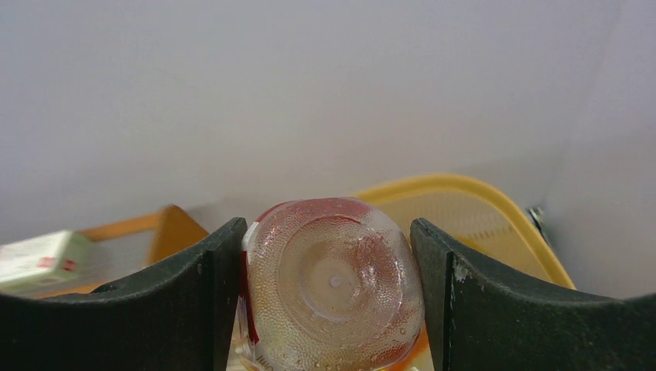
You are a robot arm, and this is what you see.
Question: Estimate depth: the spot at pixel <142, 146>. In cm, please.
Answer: Estimated at 40.2 cm.

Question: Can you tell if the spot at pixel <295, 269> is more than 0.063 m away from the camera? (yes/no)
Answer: yes

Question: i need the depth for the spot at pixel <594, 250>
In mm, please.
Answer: It's 473 mm away.

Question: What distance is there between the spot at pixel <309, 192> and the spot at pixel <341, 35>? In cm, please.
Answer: Estimated: 24.0 cm.

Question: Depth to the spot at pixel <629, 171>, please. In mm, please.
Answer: Looks like 375 mm.

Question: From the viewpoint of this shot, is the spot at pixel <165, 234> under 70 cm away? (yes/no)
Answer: yes

